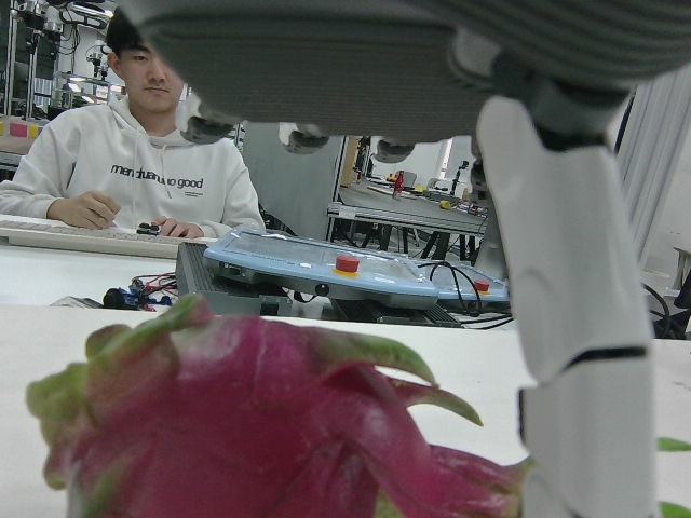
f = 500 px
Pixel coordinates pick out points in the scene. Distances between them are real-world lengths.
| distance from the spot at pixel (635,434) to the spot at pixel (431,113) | 6 cm |
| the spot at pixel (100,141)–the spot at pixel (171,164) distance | 17 cm |
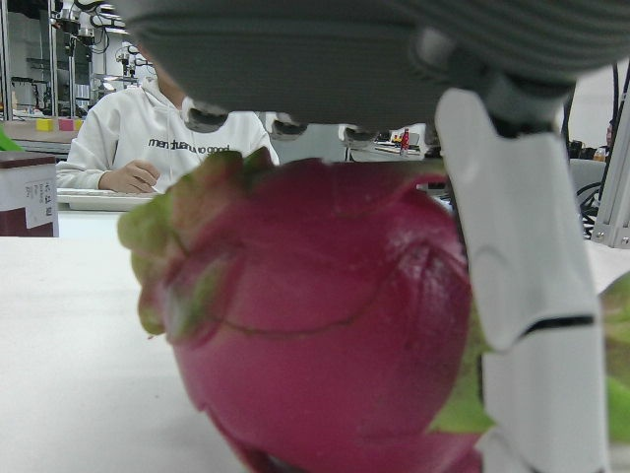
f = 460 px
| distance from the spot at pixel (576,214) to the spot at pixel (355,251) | 5 cm |
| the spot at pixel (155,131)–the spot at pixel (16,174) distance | 81 cm |
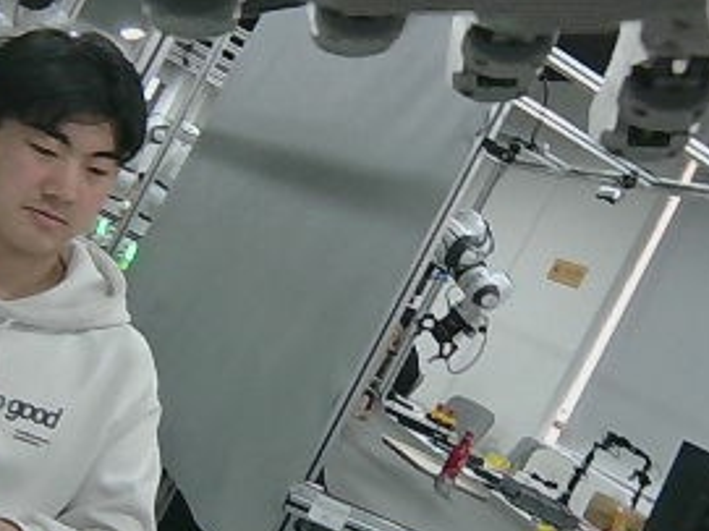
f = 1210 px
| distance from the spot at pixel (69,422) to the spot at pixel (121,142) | 35 cm |
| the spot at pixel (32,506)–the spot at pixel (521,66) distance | 136 cm |
